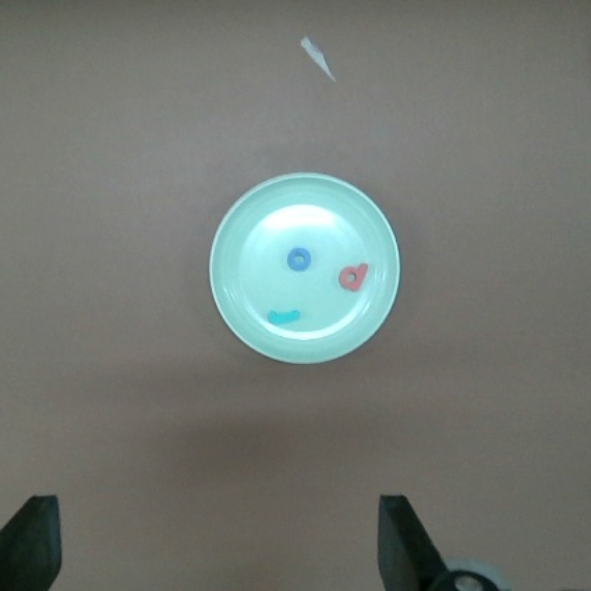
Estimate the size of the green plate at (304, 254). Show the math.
Physical span ~ 19.8 cm
Edges: (304, 173), (304, 363)
Span in pixels = 363 - 173 = 190 px
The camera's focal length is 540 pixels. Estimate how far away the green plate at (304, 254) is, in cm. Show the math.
Distance from the camera = focal length * physical span / span in pixels = 540 * 19.8 / 190 = 56.3 cm
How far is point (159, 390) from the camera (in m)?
0.60
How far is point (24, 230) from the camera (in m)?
0.59
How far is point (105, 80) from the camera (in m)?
0.57
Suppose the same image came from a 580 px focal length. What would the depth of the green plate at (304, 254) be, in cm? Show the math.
Distance from the camera = focal length * physical span / span in pixels = 580 * 19.8 / 190 = 60.4 cm
